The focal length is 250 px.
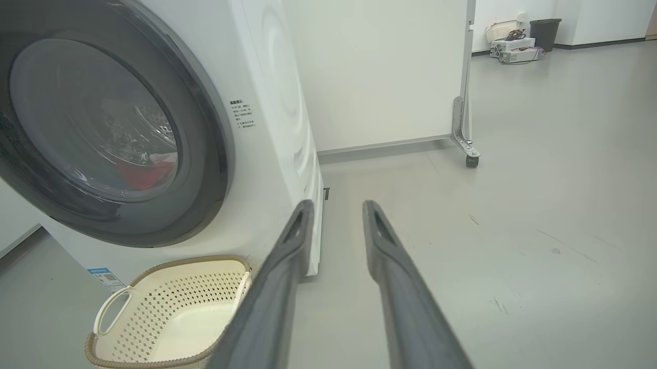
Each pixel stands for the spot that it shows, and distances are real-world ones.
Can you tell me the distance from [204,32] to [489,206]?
32.40 inches

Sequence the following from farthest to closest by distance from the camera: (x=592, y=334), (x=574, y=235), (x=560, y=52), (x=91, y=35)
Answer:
1. (x=560, y=52)
2. (x=574, y=235)
3. (x=592, y=334)
4. (x=91, y=35)

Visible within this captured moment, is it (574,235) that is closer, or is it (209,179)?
(209,179)

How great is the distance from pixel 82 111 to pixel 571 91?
7.192ft

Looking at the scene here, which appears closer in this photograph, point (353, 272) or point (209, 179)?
point (209, 179)

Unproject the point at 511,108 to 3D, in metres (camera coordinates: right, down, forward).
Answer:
(1.002, -0.519, 1.360)

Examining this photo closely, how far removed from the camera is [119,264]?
600 millimetres

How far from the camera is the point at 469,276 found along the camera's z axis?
0.585m

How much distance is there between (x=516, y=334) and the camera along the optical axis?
0.463 meters

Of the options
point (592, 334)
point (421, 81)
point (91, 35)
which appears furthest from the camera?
point (421, 81)

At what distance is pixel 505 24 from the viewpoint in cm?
234.7

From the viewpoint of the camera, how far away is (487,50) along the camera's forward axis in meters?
2.505

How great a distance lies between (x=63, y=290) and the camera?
79.4cm

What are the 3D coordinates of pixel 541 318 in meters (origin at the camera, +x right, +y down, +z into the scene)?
(0.415, 0.224, 0.477)

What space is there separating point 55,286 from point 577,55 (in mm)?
3755

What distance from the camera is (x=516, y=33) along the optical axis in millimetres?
2334

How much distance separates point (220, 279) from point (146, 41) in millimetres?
479

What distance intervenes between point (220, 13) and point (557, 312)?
30.34 inches

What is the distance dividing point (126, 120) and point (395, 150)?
0.977 m

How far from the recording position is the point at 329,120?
0.993 meters

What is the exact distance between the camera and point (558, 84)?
158.0 centimetres

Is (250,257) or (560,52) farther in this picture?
(560,52)

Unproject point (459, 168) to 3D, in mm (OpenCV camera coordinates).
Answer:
(506, -137, 974)
